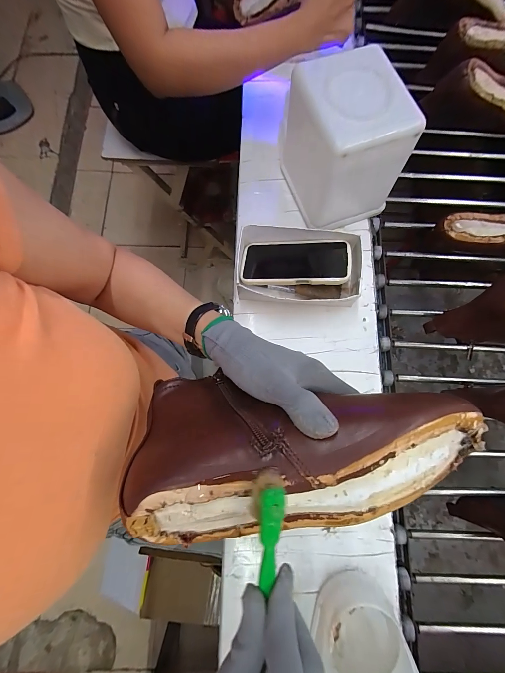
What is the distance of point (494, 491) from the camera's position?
40.8 cm

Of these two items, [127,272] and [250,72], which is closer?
[127,272]

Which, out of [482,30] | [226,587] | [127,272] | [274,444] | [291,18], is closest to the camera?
[274,444]

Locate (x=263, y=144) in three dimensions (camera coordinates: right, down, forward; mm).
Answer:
(24, -357, 531)

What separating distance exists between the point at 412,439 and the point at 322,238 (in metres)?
0.345

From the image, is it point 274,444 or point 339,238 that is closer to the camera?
point 274,444

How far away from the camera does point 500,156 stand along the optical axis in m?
0.559

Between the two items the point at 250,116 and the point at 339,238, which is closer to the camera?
the point at 339,238

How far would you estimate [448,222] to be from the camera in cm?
46.7

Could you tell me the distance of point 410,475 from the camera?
0.191 metres

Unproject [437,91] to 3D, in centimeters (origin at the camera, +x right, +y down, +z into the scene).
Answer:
(36.1, -47.3, 52.6)

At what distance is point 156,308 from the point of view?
0.296m

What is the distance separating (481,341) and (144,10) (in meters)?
0.690

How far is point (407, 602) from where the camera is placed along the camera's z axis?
0.388 meters

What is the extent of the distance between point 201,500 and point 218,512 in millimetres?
17

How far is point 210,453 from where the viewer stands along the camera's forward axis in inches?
7.29

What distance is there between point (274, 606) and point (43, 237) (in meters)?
0.291

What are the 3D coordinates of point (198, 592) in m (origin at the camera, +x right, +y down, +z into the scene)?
(-0.153, 0.751, 0.827)

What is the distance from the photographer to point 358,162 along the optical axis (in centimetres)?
36.0

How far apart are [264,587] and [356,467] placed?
9.4 cm

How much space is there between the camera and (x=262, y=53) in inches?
17.47

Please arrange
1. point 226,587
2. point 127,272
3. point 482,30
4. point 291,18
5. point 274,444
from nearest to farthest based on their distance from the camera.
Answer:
point 274,444 < point 127,272 < point 226,587 < point 291,18 < point 482,30

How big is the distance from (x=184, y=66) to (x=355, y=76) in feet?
0.857
